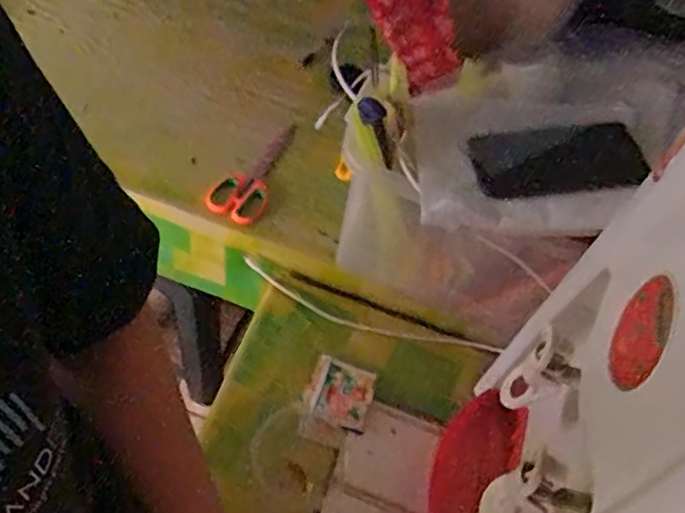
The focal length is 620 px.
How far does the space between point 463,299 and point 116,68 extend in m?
0.61

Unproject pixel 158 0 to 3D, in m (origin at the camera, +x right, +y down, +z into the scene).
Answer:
(-0.300, -0.419, 0.995)

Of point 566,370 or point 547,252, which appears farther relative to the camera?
point 547,252

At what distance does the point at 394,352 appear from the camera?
2.430 feet

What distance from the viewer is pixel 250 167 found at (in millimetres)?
845

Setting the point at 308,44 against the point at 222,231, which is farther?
the point at 308,44

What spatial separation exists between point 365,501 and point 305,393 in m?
0.13

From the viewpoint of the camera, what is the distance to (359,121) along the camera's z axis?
1.929 ft

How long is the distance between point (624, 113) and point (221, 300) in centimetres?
56.4

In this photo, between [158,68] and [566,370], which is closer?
[566,370]

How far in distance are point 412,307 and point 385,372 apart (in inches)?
3.41

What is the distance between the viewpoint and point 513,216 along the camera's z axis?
0.57 m

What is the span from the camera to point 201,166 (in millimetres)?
832

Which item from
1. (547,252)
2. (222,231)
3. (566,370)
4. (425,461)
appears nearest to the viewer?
(566,370)

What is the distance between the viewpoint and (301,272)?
0.79m

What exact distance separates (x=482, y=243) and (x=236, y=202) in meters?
0.35

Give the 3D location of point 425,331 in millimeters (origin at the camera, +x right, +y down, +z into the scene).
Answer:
(98, 91, 761)

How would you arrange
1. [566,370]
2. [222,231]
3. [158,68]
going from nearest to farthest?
1. [566,370]
2. [222,231]
3. [158,68]

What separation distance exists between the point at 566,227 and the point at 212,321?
1.721 feet

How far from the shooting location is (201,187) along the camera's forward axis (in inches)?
32.00

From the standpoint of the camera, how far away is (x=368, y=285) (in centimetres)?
76.9

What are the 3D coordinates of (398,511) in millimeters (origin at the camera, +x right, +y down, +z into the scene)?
(55, 257, 625)

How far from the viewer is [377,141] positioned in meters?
0.59
